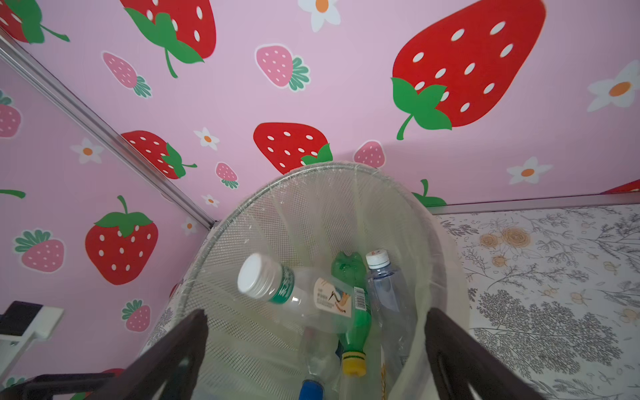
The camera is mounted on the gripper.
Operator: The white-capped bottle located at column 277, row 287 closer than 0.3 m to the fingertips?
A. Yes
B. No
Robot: A
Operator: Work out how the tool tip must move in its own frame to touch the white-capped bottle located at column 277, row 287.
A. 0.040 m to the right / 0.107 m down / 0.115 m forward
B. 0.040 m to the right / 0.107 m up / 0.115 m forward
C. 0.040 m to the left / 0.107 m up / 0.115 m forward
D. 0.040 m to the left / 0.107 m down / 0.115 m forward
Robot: D
